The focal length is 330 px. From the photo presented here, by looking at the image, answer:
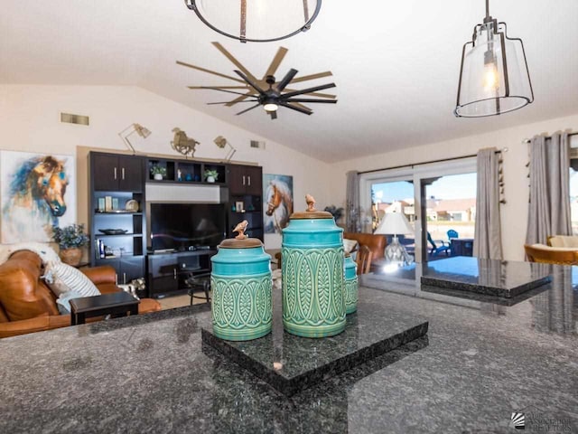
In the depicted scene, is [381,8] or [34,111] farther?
[34,111]

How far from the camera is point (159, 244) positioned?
5043 mm

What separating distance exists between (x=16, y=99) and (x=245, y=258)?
5.16 metres

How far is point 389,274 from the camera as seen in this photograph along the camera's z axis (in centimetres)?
170

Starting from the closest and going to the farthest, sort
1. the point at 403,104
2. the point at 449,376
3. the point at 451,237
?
the point at 449,376 < the point at 403,104 < the point at 451,237

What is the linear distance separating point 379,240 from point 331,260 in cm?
478

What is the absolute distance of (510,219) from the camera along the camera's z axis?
4.57 m

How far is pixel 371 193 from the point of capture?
659cm

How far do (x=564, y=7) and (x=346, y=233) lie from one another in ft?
13.8

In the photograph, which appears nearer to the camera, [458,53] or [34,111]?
[458,53]

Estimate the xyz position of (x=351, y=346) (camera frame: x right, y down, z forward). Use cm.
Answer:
(12, 25, 63)

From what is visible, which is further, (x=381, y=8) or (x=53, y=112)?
(x=53, y=112)

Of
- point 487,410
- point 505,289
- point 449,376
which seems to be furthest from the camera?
point 505,289

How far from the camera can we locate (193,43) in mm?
3609

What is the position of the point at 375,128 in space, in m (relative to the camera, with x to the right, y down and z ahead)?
(1.35, -1.38, 5.10)

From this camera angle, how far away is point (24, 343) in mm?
816

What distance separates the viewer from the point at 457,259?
82.5 inches

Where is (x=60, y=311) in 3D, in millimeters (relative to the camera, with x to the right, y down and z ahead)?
(-1545, 637, 2201)

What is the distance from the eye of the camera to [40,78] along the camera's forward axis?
13.5 ft

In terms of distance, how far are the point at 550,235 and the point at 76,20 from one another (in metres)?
5.72

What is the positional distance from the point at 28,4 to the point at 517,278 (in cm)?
398

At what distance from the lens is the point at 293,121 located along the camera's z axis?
5371mm

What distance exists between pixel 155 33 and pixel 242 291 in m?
3.70
